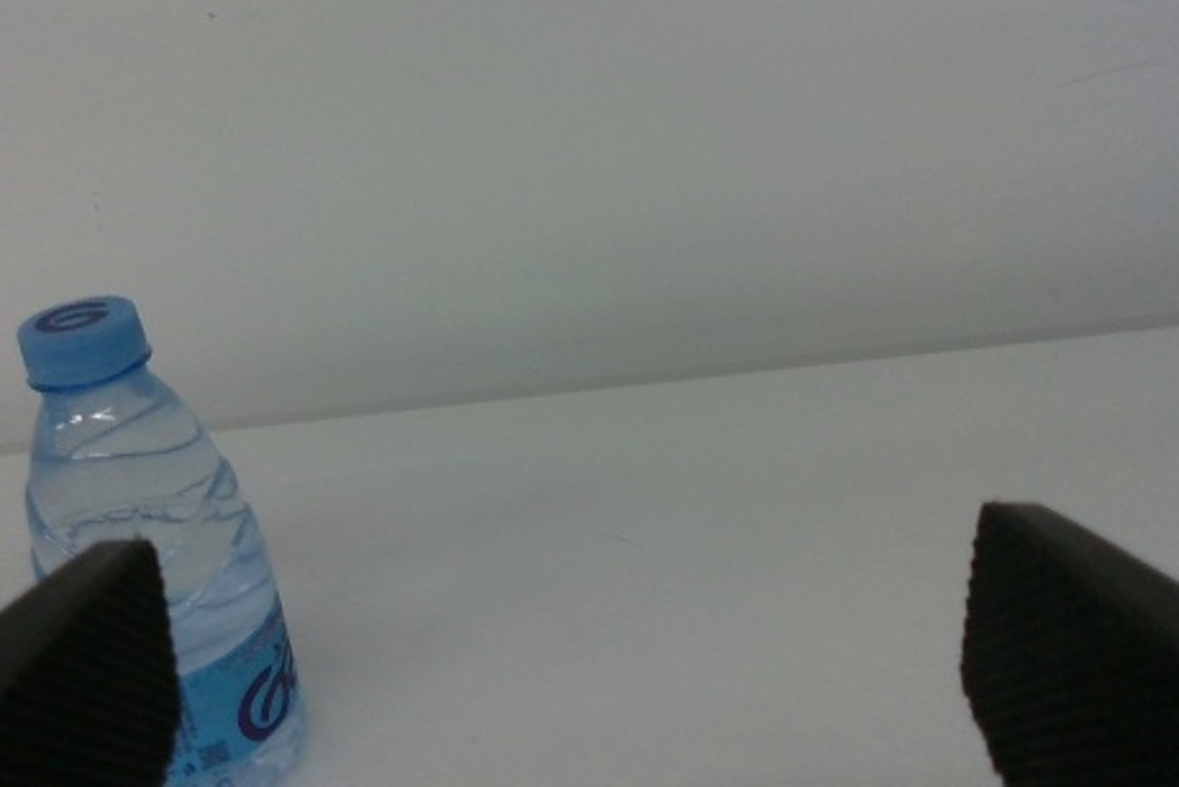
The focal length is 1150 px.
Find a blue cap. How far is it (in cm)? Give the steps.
Pixel: (80, 339)
Opposite edges: (25, 358), (139, 327)
Size in the image = √((139 − 25)² + (358 − 327)²) = 118 px
Real size ≈ 3.2 cm
Depth = focal length × real size / size in the image = 1150 × 3.2 / 118 = 31.2 cm
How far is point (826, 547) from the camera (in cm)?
46.5
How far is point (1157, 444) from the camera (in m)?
0.51
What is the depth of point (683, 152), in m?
0.63
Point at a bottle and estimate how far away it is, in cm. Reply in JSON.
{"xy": [131, 478], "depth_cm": 32.6}
